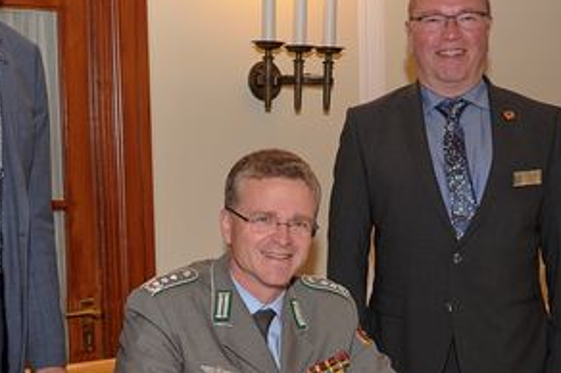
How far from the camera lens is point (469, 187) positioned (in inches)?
94.0

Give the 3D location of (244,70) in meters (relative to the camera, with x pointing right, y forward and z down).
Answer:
(-0.11, 3.06, -0.35)

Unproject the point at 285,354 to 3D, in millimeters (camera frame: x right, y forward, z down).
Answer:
(8, 1788, 299)

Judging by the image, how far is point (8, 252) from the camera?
1.96 meters

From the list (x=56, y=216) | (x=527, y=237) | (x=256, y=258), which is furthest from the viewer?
(x=56, y=216)

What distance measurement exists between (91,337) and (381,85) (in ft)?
4.01

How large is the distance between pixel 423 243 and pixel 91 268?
101 cm

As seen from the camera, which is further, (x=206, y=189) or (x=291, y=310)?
(x=206, y=189)

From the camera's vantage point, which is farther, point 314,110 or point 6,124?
point 314,110

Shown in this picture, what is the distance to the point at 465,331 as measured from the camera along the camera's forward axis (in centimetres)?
232

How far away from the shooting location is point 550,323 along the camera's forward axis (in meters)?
2.45

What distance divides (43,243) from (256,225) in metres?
0.53

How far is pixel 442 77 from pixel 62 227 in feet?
3.76

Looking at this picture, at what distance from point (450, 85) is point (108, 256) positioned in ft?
3.56

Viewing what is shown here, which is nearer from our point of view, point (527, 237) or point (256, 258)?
point (256, 258)

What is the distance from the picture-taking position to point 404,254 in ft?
7.81

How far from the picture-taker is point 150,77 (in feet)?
9.52

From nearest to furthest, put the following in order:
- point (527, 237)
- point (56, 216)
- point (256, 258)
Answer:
point (256, 258)
point (527, 237)
point (56, 216)

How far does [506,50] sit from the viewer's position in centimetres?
361

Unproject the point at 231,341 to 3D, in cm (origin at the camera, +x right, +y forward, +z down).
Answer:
(-9, 176, 27)

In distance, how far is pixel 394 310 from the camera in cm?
240

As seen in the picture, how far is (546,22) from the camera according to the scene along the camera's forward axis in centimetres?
371

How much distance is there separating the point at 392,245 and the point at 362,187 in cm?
16
